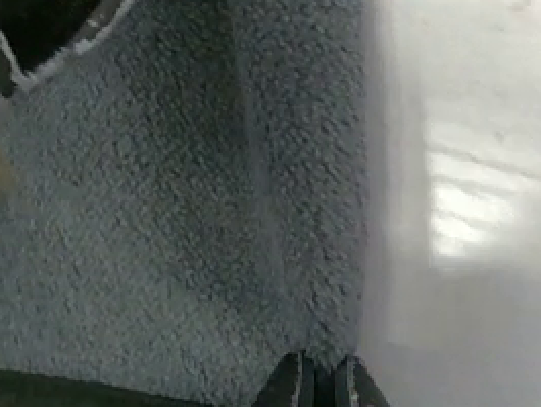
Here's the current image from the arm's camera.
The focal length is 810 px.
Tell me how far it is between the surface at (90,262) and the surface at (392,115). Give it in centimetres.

7.4 cm or so.

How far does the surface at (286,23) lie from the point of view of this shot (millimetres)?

That's 148 mm.

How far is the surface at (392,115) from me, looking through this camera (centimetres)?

Looks like 14.6 cm.

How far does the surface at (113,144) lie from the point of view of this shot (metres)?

The depth is 0.168 m.

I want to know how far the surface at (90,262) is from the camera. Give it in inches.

7.0 in, roughly.

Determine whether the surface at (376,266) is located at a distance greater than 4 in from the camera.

yes

